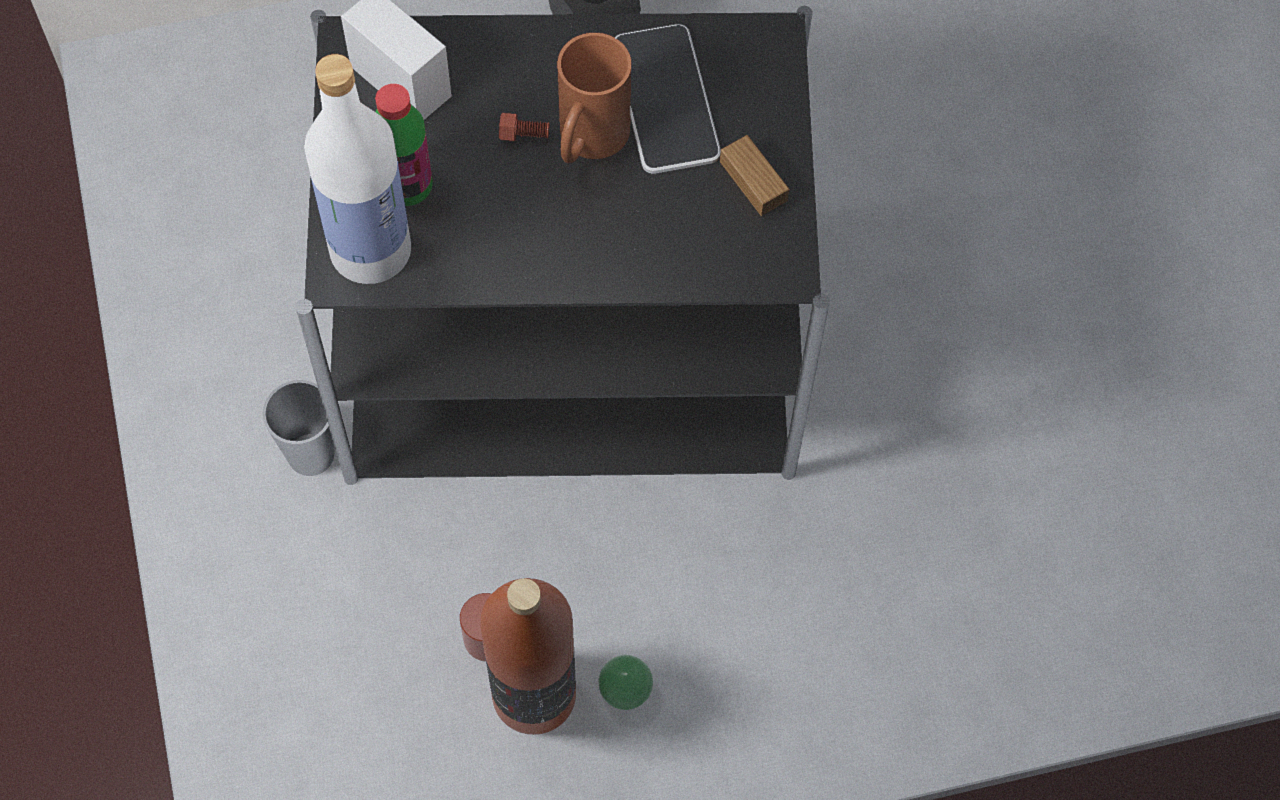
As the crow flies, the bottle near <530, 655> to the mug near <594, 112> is 0.5 m.
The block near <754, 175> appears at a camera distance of 2.1 m.
